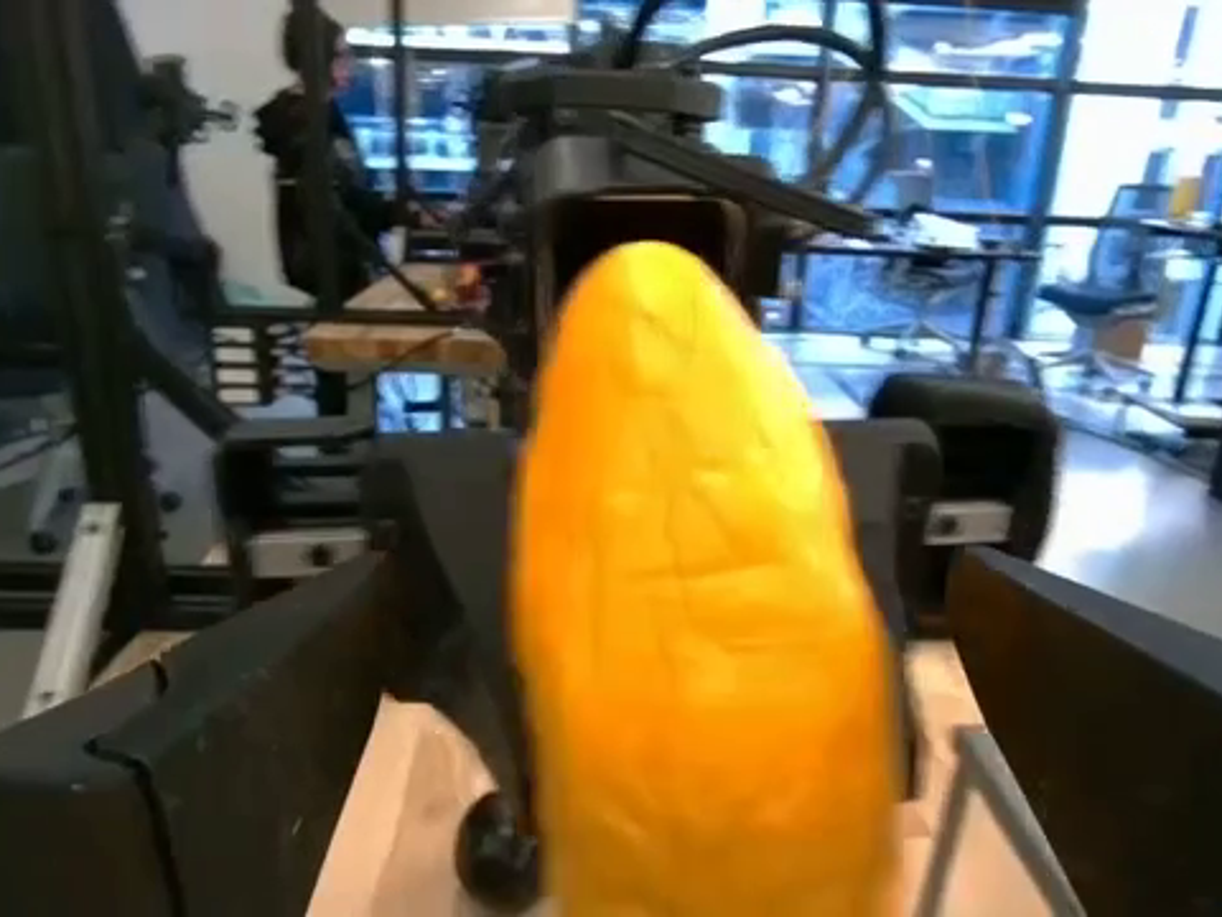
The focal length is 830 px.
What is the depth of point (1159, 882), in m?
0.074
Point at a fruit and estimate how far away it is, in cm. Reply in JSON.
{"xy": [696, 612], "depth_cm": 9.4}
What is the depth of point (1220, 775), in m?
0.067
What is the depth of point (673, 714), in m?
0.092
